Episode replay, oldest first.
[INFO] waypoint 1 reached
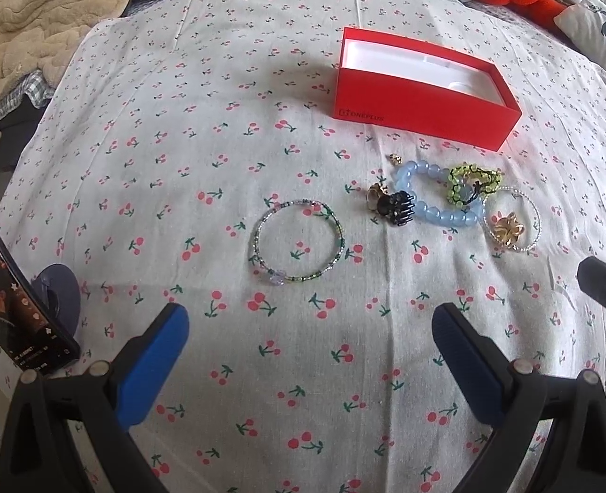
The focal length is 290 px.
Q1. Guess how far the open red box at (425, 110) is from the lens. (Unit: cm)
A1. about 21.6 cm

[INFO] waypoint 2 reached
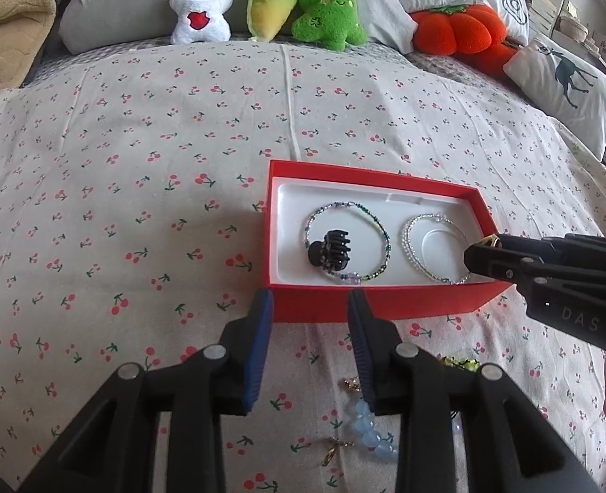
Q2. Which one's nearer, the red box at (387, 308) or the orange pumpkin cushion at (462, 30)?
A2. the red box

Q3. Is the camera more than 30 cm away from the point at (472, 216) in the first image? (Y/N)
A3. N

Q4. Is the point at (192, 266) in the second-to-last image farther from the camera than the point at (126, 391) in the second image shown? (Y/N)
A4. Y

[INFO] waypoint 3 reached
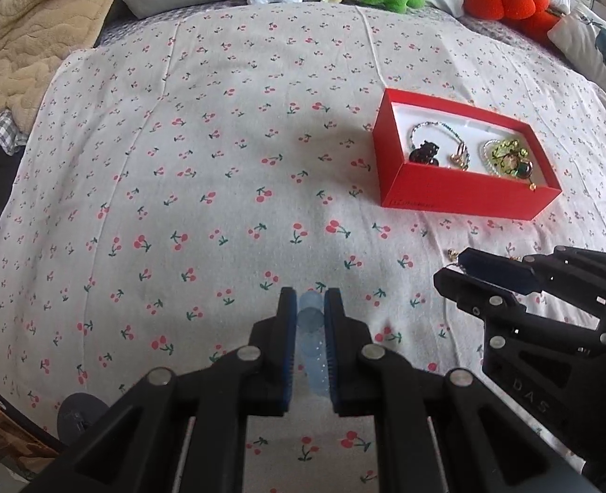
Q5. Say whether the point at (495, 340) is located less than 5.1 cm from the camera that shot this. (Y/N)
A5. N

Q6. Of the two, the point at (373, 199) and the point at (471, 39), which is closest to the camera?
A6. the point at (373, 199)

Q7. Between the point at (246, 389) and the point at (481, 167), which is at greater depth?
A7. the point at (481, 167)

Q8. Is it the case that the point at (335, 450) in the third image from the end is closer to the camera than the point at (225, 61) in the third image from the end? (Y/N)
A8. Y

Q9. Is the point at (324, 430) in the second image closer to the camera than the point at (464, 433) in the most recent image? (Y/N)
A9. N

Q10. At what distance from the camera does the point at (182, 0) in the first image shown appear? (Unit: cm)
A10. about 34.9 cm

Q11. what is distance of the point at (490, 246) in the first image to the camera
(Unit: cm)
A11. about 18.7 cm

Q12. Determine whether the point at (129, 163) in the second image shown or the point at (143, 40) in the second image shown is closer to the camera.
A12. the point at (129, 163) in the second image shown

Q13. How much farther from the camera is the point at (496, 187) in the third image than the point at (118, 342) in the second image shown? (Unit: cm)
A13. 4.4 cm

